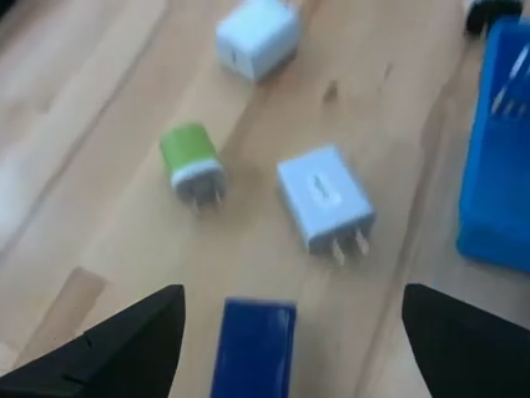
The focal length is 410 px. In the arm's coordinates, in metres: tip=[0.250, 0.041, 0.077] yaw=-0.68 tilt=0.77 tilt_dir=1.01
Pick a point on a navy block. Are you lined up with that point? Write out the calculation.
Navy block: at (252, 369)
Going straight down, the gripper lands at: (303, 345)
Gap right in the image ≈ -0.022 m
Gap up in the image ≈ -0.013 m
Image right, in the arm's axes = (cos(yaw), sin(yaw)) = (cos(-0.68), sin(-0.68)) = (0.778, -0.629)
Image up, in the arm's axes = (-sin(yaw), cos(yaw)) = (0.629, 0.778)
Move = gap right * image right + gap up * image up = -0.022 * (0.778, -0.629) + (-0.013) * (0.629, 0.778) = (-0.025, 0.004) m
Target = tip + move = (0.250, 0.041) + (-0.025, 0.004) = (0.225, 0.045) m
Length of the move = sqrt((-0.025)^2 + 0.004^2) = 0.025 m
Lined up (within 0.02 m)? 0.025 >= 0.02, so no
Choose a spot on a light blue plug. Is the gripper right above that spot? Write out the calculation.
Light blue plug: at (327, 201)
Going straight down, the gripper lands at: (303, 345)
Gap right in the image ≈ 0.015 m
Gap up in the image ≈ 0.065 m
Image right, in the arm's axes = (cos(yaw), sin(yaw)) = (cos(-0.68), sin(-0.68)) = (0.778, -0.629)
Image up, in the arm's axes = (-sin(yaw), cos(yaw)) = (0.629, 0.778)
Move = gap right * image right + gap up * image up = 0.015 * (0.778, -0.629) + 0.065 * (0.629, 0.778) = (0.053, 0.041) m
Target = tip + move = (0.250, 0.041) + (0.053, 0.041) = (0.303, 0.082) m
Length of the move = sqrt(0.053^2 + 0.041^2) = 0.067 m
Lined up (within 0.02 m)? 0.067 >= 0.02, so no
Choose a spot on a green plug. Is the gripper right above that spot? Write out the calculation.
Green plug: at (190, 159)
Going straight down, the gripper lands at: (303, 345)
Gap right in the image ≈ -0.054 m
Gap up in the image ≈ 0.091 m
Image right, in the arm's axes = (cos(yaw), sin(yaw)) = (cos(-0.68), sin(-0.68)) = (0.778, -0.629)
Image up, in the arm's axes = (-sin(yaw), cos(yaw)) = (0.629, 0.778)
Move = gap right * image right + gap up * image up = -0.054 * (0.778, -0.629) + 0.091 * (0.629, 0.778) = (0.015, 0.105) m
Target = tip + move = (0.250, 0.041) + (0.015, 0.105) = (0.265, 0.146) m
Length of the move = sqrt(0.015^2 + 0.105^2) = 0.106 m
Lined up (within 0.02 m)? 0.106 >= 0.02, so no
